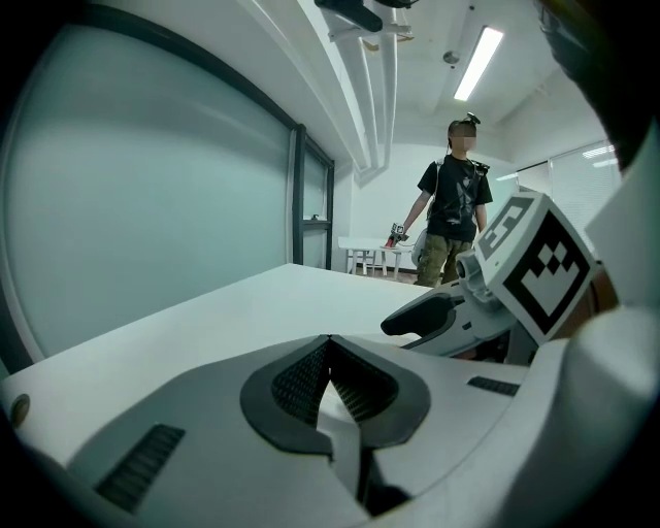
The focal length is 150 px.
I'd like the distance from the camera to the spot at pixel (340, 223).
about 81.7 inches
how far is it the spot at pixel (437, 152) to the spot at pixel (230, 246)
about 135.7 inches
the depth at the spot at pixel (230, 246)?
about 30.7 inches
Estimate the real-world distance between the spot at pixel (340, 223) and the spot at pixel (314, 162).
about 33.4 inches
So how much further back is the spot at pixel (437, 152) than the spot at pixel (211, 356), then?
about 77.3 inches
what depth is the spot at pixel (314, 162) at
about 59.7 inches
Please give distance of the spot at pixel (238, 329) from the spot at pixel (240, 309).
about 2.4 inches
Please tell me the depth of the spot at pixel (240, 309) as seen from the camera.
about 11.3 inches
